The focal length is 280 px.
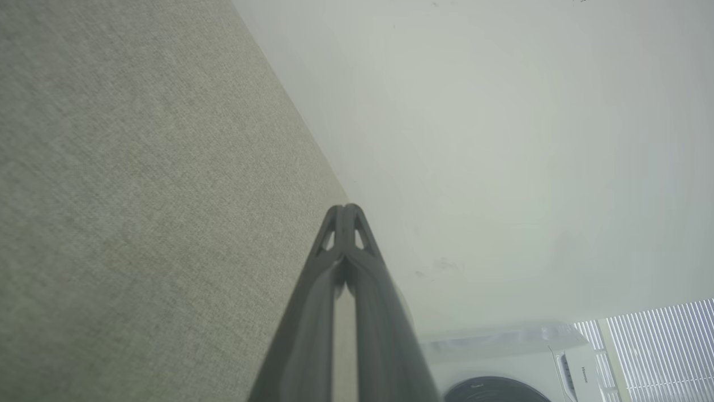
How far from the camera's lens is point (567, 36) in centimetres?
48.9

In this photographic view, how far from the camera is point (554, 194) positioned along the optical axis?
694mm

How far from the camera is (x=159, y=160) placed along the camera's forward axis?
0.536ft

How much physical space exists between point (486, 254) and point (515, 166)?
0.30 m

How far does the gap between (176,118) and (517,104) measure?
2.020 feet

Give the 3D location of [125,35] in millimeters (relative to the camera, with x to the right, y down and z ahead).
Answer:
(-145, -103, 164)

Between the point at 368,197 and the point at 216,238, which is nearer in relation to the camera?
the point at 216,238

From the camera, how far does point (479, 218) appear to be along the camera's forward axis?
751 mm

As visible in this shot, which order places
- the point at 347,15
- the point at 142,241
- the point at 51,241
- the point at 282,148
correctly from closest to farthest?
the point at 51,241
the point at 142,241
the point at 282,148
the point at 347,15

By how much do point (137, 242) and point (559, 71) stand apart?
0.70 meters

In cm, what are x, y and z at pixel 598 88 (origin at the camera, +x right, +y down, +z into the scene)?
(49.4, -23.0, 54.1)

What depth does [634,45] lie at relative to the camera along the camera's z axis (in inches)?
19.28

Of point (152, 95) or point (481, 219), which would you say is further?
point (481, 219)

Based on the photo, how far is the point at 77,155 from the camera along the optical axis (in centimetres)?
12.6

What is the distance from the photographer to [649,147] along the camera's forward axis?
23.15 inches

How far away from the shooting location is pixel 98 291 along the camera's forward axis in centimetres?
12.2

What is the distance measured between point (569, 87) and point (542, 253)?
48.8cm
